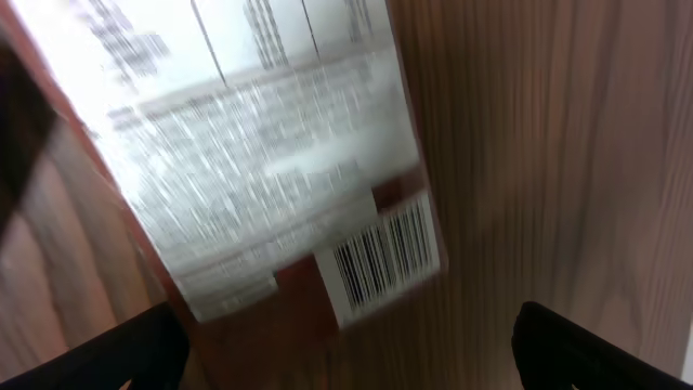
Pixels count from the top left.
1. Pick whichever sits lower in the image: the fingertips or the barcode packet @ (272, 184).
the fingertips
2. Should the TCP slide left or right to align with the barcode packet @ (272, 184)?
left
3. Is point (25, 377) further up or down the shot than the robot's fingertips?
down
